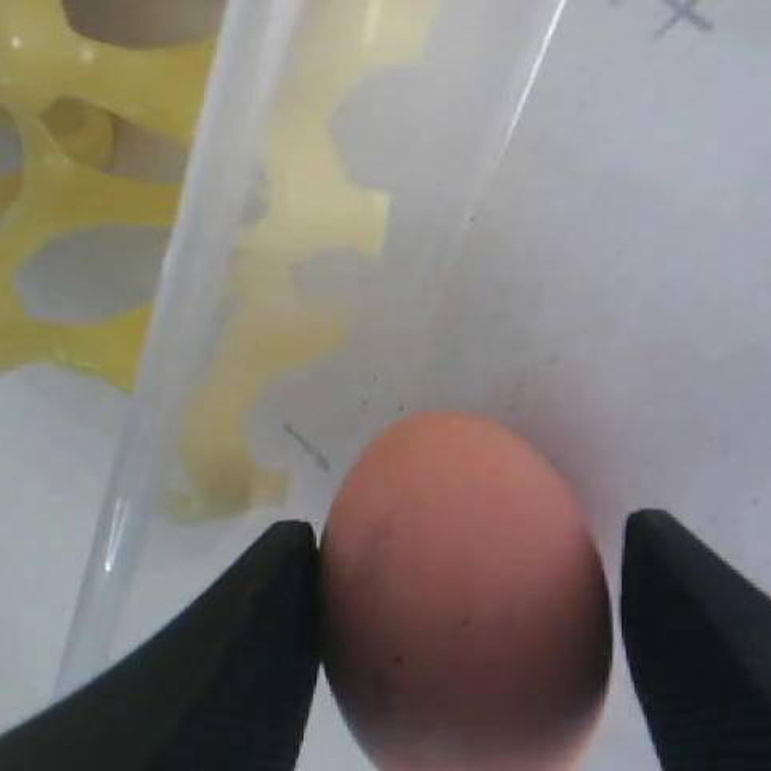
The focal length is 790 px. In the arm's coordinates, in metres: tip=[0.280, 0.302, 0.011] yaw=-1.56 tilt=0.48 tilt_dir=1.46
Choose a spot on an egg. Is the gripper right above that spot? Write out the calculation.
Egg: pixel (465, 587)
Going straight down, the gripper lands at: (468, 575)
Offset right in the picture ≈ 0.007 m
Offset up in the picture ≈ 0.010 m
Picture right, in the arm's axes = (cos(yaw), sin(yaw)) = (cos(-1.56), sin(-1.56)) = (0.011, -1.000)
Picture up, in the arm's axes = (-sin(yaw), cos(yaw)) = (1.000, 0.011)
Move = offset right × picture right + offset up × picture up = 0.007 × (0.011, -1.000) + 0.010 × (1.000, 0.011) = (0.010, -0.007) m
Goal = tip + move = (0.280, 0.302) + (0.010, -0.007) = (0.290, 0.295) m
Distance to move = √(0.010² + (-0.007)²) = 0.012 m
Lined up (within 0.02 m)? 0.012 < 0.02, so yes
